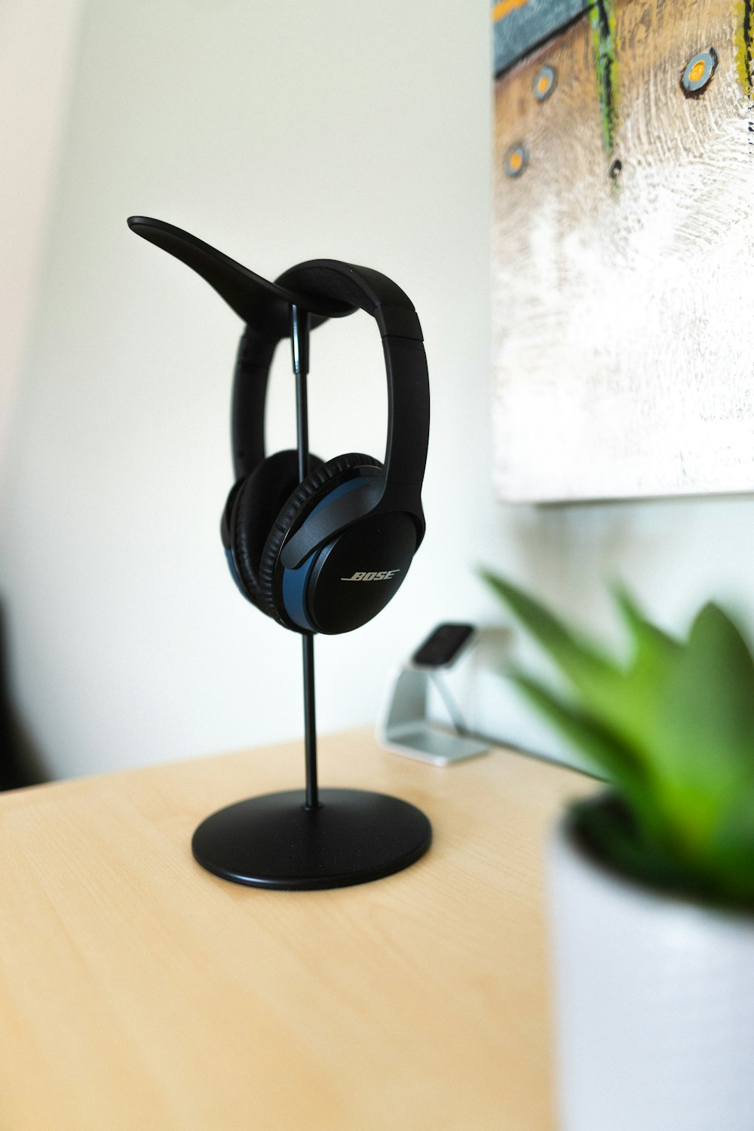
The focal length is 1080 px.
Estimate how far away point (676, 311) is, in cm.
58.9
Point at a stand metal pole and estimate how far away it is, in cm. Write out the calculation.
Pixel: (304, 470)
Edges: (294, 304), (311, 807)
Span in the image = √((311 - 294)² + (807 - 304)²) = 503 px
Actual span ≈ 26.1 cm
Distance from the camera = focal length · actual span / span in the image = 1080 · 26.1 / 503 = 56.0 cm
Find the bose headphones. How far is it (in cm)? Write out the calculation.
Pixel: (338, 498)
Edges: (287, 271), (345, 630)
Span in the image = √((345 - 287)² + (630 - 271)²) = 364 px
Actual span ≈ 17.6 cm
Distance from the camera = focal length · actual span / span in the image = 1080 · 17.6 / 364 = 52.2 cm
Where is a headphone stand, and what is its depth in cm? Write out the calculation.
Pixel: (309, 816)
Edges: (300, 309), (314, 888)
Span in the image = √((314 - 300)² + (888 - 309)²) = 579 px
Actual span ≈ 29.5 cm
Distance from the camera = focal length · actual span / span in the image = 1080 · 29.5 / 579 = 55.0 cm
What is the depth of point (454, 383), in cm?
76.5
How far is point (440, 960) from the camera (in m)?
0.449
